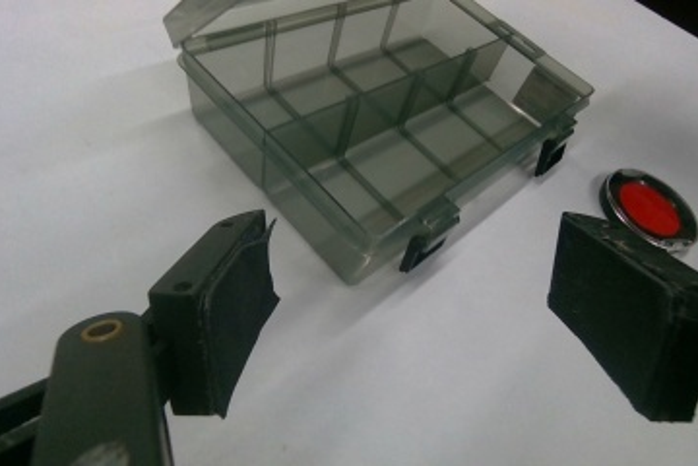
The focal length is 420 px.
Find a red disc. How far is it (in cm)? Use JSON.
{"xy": [650, 208], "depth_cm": 25.8}
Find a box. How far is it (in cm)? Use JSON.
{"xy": [386, 107], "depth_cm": 22.5}
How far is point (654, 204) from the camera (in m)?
0.261
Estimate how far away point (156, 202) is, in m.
0.186
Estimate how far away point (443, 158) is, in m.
0.247
